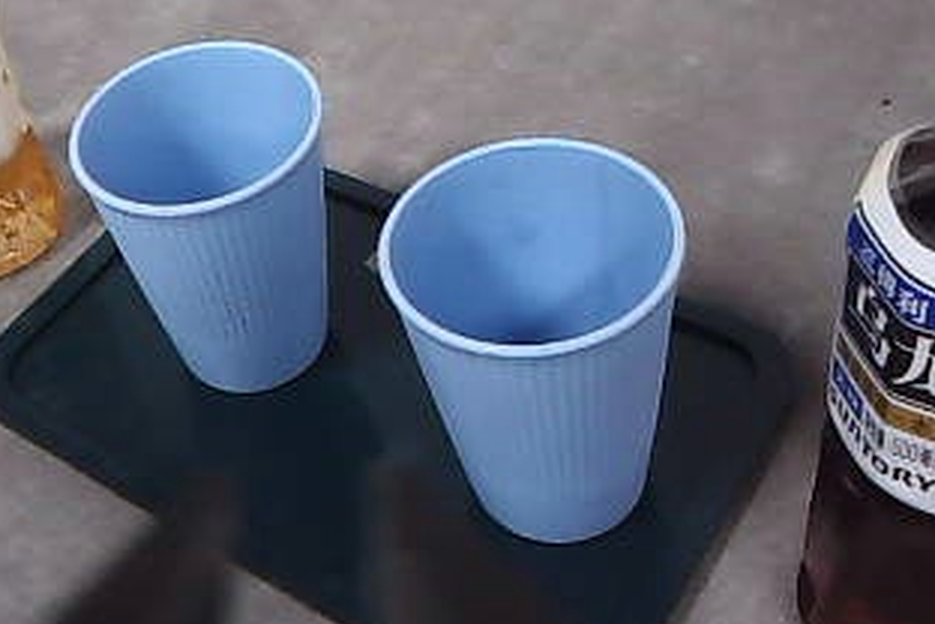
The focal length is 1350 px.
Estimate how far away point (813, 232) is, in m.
0.495
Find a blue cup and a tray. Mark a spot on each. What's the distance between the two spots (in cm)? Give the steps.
Blue cup: at (528, 262), depth ≈ 41.7 cm
Tray: at (82, 376), depth ≈ 50.0 cm
Gap across the image ≈ 15.8 cm
Depth gap = 50.0 - 41.7 = 8.3 cm
Total distance = √(gap across the image² + depth gap²) = √(15.8² + 8.3²) = 17.8 cm
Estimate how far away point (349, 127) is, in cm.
58.0
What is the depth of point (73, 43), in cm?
65.9
